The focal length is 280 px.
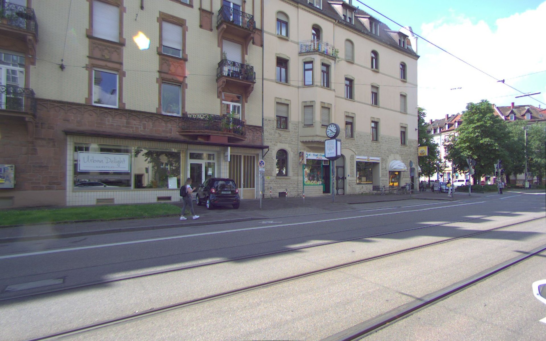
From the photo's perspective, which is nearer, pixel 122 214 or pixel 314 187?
pixel 122 214

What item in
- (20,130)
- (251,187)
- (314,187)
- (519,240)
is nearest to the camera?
(519,240)

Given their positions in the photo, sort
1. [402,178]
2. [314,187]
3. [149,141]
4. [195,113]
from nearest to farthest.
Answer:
[149,141] → [195,113] → [314,187] → [402,178]

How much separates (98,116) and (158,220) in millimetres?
8171

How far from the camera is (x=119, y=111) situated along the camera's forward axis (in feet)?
50.4

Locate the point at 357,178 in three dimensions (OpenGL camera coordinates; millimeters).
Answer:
(7854, -545, -26596)

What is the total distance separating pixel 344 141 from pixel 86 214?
20.8 meters

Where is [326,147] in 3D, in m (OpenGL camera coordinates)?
(3.42, 1.63, -18.80)

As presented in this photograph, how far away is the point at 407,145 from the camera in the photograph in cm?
3147

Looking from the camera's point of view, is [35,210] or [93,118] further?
[93,118]

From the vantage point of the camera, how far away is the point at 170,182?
17.0m

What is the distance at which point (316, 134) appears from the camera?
22.2 meters

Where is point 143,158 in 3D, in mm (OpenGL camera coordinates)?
(-9936, 997, -21103)

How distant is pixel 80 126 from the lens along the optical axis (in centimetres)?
1436

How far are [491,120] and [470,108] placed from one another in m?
3.39

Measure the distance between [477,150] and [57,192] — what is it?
164 feet

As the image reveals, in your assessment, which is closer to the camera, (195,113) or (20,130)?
(20,130)

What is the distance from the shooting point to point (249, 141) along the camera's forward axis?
20.0 m

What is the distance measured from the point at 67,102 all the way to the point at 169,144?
5247mm

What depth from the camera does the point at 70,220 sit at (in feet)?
30.9

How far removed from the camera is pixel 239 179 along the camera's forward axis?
19775mm

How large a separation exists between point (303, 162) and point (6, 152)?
1770 cm

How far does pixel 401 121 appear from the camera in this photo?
102 ft
